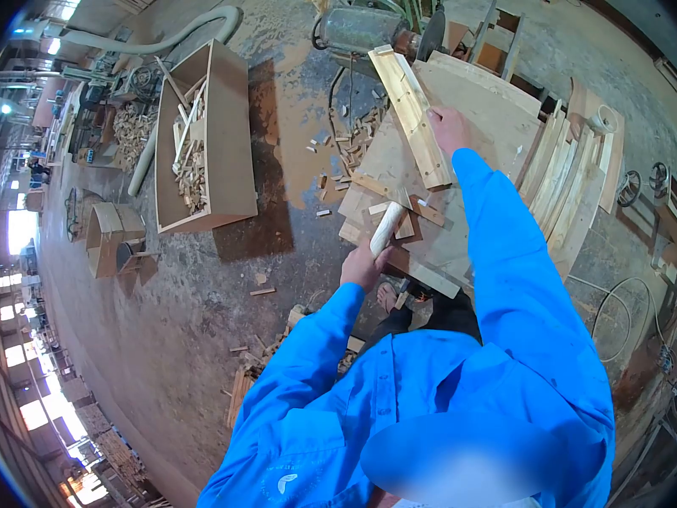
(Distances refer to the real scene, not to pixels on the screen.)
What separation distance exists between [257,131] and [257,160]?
225 millimetres

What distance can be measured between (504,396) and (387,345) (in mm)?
285

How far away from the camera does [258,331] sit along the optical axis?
1.74m

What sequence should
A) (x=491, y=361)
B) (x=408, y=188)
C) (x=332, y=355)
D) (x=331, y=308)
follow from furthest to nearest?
1. (x=408, y=188)
2. (x=331, y=308)
3. (x=332, y=355)
4. (x=491, y=361)

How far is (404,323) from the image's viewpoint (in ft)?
4.13

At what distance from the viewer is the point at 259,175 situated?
1664 mm

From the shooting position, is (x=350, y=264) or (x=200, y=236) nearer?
(x=350, y=264)

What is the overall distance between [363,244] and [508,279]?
0.37m

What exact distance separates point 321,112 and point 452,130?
1.28 meters

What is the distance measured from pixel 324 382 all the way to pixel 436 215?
421 mm

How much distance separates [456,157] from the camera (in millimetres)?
446

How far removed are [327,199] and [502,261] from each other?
131.3cm

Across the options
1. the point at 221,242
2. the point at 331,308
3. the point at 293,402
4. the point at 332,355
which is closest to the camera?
the point at 293,402

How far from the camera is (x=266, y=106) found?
162.9 cm

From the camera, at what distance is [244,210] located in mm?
1561

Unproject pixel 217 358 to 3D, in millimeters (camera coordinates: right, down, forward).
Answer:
(-1055, 894, 1952)

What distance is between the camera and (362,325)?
1.53m

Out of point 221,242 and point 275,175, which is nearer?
point 275,175

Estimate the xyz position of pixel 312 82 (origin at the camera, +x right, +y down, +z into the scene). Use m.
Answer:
(-0.187, -1.175, 1.502)

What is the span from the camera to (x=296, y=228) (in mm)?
1606

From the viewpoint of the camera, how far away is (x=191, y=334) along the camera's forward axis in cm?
202.9

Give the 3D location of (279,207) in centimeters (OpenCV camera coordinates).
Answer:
(-37.6, -29.9, 163.2)
